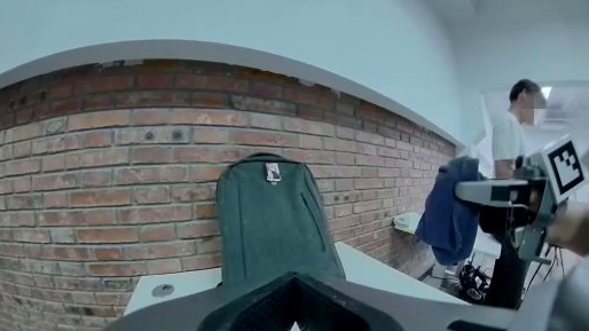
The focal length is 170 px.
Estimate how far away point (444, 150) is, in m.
1.331
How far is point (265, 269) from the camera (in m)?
0.319
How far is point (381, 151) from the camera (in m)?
0.847
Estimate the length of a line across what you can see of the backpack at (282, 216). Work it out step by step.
Actual size ≈ 25.7 cm
Opposite edges: (219, 222), (323, 213)
Apparent size = √((323 − 219)² + (222 − 213)²) = 104 px
